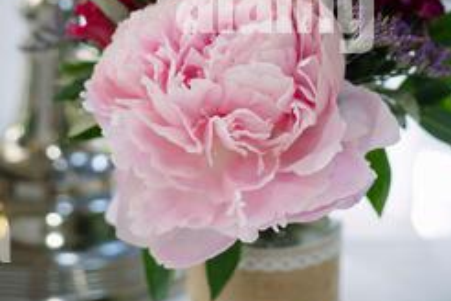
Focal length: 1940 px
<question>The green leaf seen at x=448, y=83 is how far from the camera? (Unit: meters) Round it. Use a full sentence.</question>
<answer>The distance between the lens and the green leaf seen at x=448, y=83 is 0.87 m.</answer>
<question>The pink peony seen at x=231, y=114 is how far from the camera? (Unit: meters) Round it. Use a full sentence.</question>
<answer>The distance between the lens and the pink peony seen at x=231, y=114 is 0.76 m.</answer>
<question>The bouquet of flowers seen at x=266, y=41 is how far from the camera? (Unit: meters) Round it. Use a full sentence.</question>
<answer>The distance between the lens and the bouquet of flowers seen at x=266, y=41 is 0.76 m.</answer>
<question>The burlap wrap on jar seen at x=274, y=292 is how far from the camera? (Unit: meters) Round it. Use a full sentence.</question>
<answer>The distance between the lens and the burlap wrap on jar seen at x=274, y=292 is 0.87 m.</answer>
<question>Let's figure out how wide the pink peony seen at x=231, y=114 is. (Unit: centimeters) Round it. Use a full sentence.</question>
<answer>The true width of the pink peony seen at x=231, y=114 is 12 cm.</answer>
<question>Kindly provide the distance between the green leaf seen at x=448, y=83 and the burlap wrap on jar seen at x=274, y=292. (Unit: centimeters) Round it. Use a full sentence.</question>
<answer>In the real scene, the green leaf seen at x=448, y=83 and the burlap wrap on jar seen at x=274, y=292 are separated by 12 cm, point to point.</answer>
